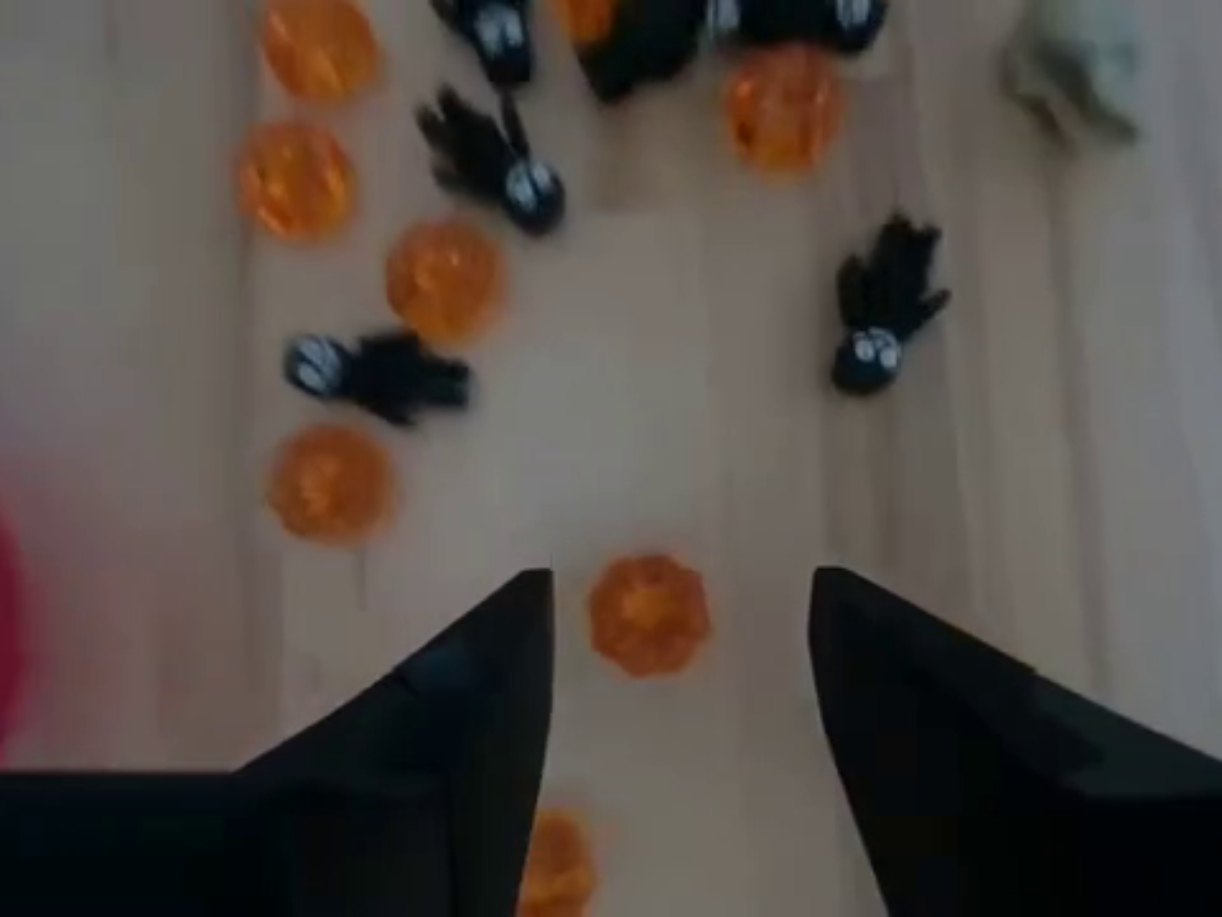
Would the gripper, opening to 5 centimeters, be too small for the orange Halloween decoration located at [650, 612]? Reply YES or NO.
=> NO.
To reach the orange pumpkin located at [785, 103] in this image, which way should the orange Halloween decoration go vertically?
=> Up.
